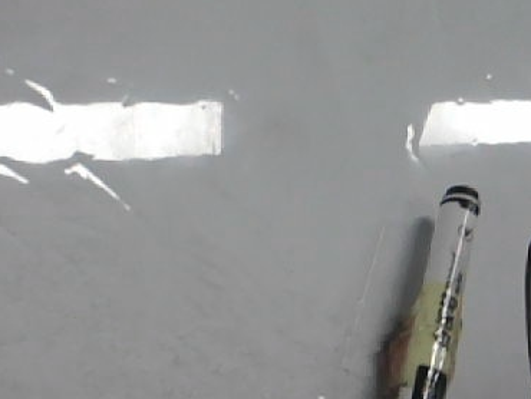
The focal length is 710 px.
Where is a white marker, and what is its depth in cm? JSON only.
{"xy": [434, 332], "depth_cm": 26.9}
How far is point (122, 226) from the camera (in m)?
0.241
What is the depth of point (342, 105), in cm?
29.0
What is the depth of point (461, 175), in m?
0.310
